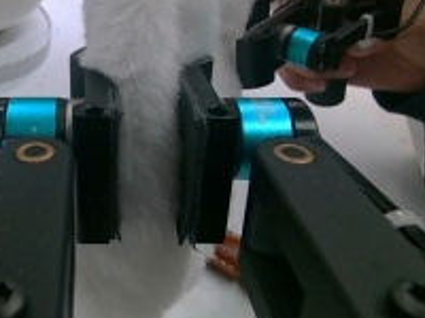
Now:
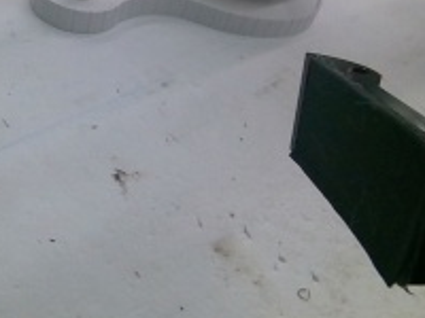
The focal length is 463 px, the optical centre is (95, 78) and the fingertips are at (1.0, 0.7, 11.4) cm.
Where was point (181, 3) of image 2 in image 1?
out of view
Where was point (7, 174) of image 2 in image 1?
out of view
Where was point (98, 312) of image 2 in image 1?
out of view
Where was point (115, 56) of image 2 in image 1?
out of view
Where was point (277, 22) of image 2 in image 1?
[4, 66]
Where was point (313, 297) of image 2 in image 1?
out of view
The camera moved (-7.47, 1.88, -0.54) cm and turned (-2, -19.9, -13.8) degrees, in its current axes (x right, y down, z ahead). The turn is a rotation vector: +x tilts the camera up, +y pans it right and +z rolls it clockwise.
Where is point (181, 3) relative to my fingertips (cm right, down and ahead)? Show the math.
In image 1: out of view, so can't triangulate
Estimated depth ≈ 31.8 cm
Right of the camera = (x − centre x) × depth ÷ focal length = (181 − 95) × 31.8 ÷ 463 = 5.9 cm
Down from the camera = (y − centre y) × depth ÷ focal length = (3 − 78) × 31.8 ÷ 463 = -5.2 cm
From the fingertips = (right, down, depth) − fingertips = (5.9, -5.2, 31.8) − (1.0, 0.7, 11.4) = (4.9, -5.9, 20.4) cm
Is that point where the fingertips would close? no
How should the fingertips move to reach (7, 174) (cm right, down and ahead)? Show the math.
In image 1: out of view, so can't triangulate
Estimated depth ≈ 19.2 cm
Right of the camera = (x − centre x) × depth ÷ focal length = (7 − 95) × 19.2 ÷ 463 = -3.6 cm
Down from the camera = (y − centre y) × depth ÷ focal length = (174 − 78) × 19.2 ÷ 463 = 4.0 cm
From the fingertips = (right, down, depth) − fingertips = (-3.6, 4.0, 19.2) − (1.0, 0.7, 11.4) = (-4.6, 3.3, 7.8) cm
Is that point where the fingertips would close? no
